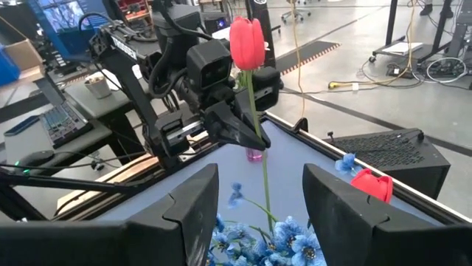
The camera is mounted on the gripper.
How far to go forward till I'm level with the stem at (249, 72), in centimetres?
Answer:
about 15.1 centimetres
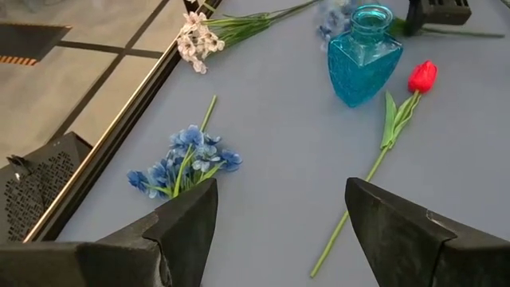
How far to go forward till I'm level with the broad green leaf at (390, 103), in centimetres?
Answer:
about 26.7 centimetres
